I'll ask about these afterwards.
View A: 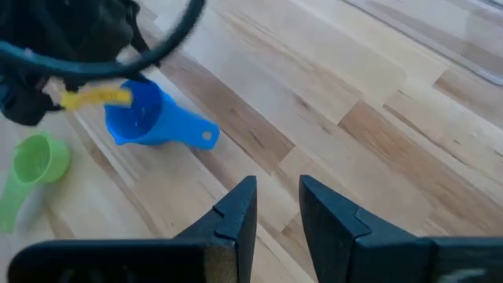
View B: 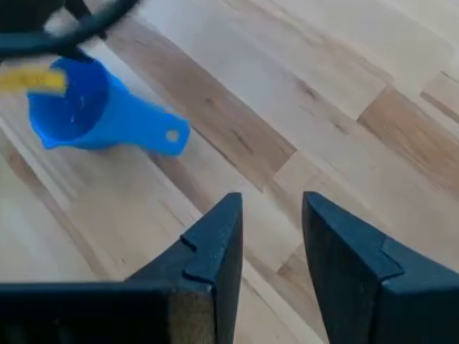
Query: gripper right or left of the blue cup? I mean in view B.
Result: Right.
